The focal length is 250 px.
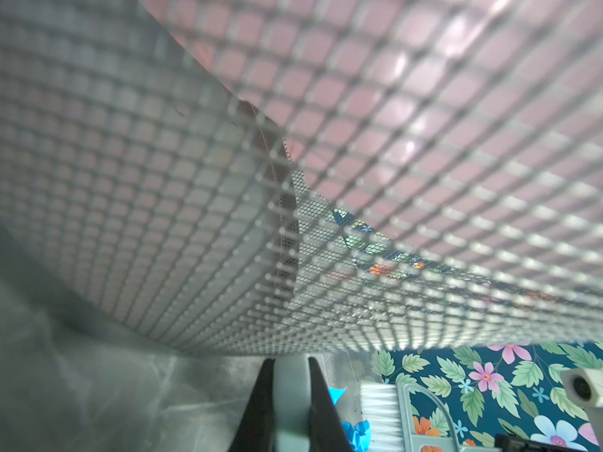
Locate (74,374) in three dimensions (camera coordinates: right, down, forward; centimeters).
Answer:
(-6.3, 3.9, 6.7)

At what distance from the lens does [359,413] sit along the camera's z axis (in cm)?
25.6

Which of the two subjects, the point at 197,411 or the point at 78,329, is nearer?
the point at 78,329

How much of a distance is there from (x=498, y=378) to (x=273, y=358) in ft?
2.69

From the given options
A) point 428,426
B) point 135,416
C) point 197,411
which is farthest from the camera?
point 428,426

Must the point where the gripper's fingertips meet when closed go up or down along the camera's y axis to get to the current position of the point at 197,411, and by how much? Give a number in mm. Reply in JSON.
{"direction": "down", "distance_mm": 20}

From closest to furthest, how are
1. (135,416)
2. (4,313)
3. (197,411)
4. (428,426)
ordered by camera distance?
(4,313) < (135,416) < (197,411) < (428,426)

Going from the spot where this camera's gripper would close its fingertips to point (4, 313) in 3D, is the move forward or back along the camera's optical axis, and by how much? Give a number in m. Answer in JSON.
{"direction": "back", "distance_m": 0.036}

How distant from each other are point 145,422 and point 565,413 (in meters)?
0.87

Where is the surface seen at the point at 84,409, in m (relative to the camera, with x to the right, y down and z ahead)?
(-0.061, 0.048, 0.067)

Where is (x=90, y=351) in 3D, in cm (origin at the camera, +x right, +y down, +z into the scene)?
(-6.3, 3.5, 7.2)

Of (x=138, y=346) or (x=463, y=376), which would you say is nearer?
(x=138, y=346)

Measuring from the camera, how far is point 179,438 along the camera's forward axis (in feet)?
0.30

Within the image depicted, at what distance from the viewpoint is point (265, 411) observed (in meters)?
0.07

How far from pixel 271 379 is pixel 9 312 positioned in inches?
2.74

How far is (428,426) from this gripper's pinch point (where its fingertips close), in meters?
0.77

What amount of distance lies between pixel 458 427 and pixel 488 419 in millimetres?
71

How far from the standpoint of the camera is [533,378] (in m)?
0.63

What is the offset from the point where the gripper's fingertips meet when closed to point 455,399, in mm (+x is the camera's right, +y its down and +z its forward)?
(399, 365, 565)

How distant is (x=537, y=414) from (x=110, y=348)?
2.858 feet

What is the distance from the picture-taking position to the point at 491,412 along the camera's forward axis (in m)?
0.62

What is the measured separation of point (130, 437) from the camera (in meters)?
0.08

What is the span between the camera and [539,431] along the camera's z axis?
57.8 centimetres

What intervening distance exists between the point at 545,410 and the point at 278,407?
841mm

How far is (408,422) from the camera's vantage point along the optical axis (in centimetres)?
25.1

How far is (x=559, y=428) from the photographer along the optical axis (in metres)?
0.57
